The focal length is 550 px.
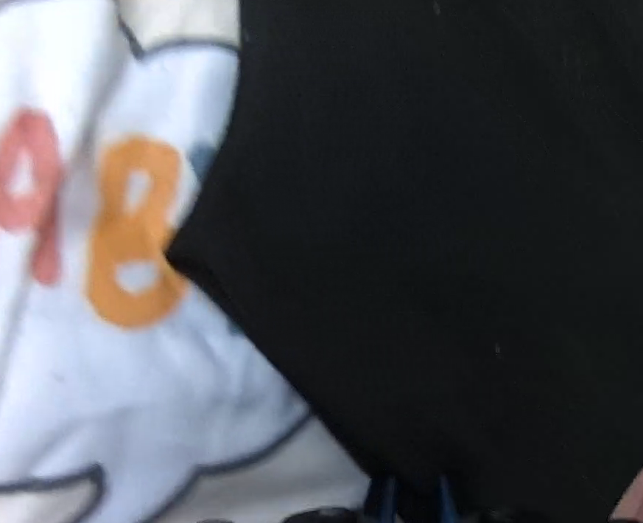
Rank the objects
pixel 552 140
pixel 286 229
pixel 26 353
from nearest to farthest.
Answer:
pixel 26 353 → pixel 286 229 → pixel 552 140

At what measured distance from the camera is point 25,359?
0.374 ft

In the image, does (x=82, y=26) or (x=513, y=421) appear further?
(x=513, y=421)

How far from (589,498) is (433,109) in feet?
0.586

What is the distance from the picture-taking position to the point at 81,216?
12.6 cm

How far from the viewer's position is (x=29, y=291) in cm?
11.7

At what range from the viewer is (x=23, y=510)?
106 millimetres

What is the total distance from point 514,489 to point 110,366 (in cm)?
14.8

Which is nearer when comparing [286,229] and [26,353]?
[26,353]

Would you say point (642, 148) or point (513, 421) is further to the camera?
point (642, 148)

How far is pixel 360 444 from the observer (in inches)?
6.04

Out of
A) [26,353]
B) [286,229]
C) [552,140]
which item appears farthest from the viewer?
[552,140]

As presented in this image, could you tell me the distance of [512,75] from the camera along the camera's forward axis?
0.192m

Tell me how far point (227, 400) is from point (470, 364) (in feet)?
0.274

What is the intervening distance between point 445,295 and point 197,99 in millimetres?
98

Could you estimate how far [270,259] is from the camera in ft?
0.480

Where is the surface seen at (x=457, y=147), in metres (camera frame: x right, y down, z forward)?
(0.044, -0.039, 0.178)

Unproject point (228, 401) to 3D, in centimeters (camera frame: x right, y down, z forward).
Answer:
(-2.5, 3.6, 13.9)

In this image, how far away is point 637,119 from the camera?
0.772 ft

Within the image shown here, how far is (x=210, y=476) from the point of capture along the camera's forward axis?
13.2 centimetres

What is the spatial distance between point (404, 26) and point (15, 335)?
0.145 m

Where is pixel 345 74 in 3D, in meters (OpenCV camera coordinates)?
(0.006, -0.057, 0.160)

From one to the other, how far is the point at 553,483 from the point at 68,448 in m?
0.180
